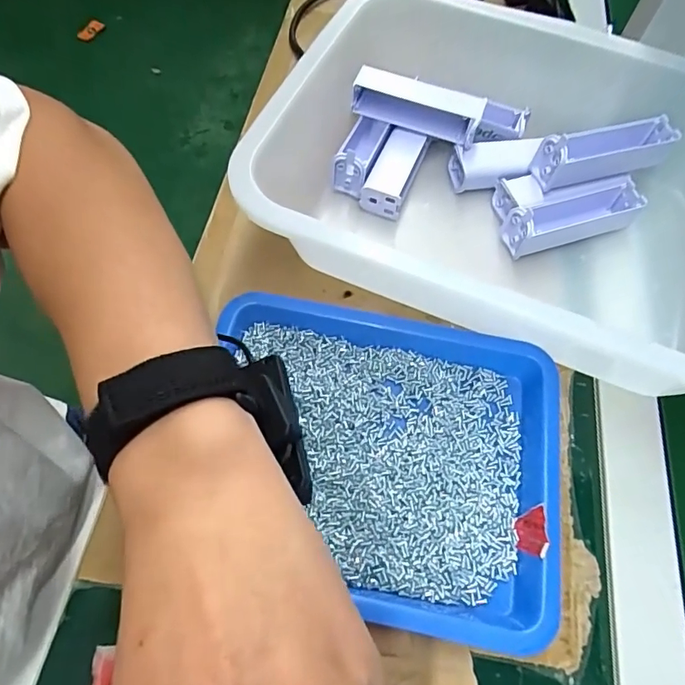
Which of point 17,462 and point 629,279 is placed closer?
point 17,462

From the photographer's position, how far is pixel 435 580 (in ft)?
0.89

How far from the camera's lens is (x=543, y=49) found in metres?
0.39

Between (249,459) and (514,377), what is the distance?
219mm

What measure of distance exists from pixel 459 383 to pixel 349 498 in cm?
10.6

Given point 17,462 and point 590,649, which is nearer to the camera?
point 590,649

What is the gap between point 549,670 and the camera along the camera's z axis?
0.861 feet

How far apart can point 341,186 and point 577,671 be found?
35.2 centimetres

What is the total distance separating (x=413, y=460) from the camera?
299 mm

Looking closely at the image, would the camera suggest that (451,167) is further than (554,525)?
Yes

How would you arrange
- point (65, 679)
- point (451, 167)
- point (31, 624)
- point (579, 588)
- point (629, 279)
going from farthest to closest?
point (451, 167)
point (629, 279)
point (31, 624)
point (579, 588)
point (65, 679)

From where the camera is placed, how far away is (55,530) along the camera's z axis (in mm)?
332

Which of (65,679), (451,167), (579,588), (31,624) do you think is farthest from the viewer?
(451,167)

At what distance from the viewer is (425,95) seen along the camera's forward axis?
39.2cm

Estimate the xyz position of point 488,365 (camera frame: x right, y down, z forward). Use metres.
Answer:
(0.098, 0.015, 0.329)

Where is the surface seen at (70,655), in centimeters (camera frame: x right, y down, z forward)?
(-14.2, 16.4, 25.7)

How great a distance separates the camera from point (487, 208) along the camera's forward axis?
0.40 m

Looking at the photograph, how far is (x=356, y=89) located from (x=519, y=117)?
0.449 feet

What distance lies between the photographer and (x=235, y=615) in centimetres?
13.9

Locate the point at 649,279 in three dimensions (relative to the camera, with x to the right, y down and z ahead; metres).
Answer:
(0.230, -0.047, 0.367)

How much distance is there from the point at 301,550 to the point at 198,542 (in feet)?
0.11

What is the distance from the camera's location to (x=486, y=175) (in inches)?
15.33

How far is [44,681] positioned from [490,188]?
430mm
